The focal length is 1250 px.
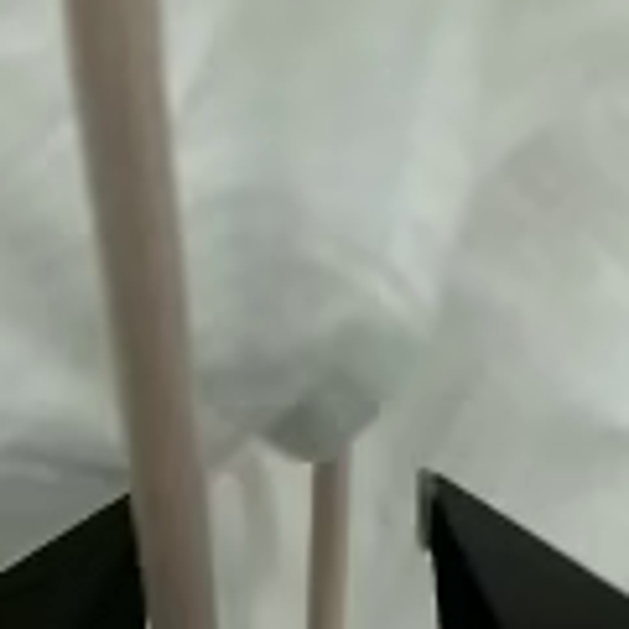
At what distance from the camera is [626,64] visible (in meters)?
0.341

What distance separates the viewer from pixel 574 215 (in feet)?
1.077

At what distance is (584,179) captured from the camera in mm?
331

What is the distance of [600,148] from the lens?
335mm

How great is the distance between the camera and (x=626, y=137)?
339 mm
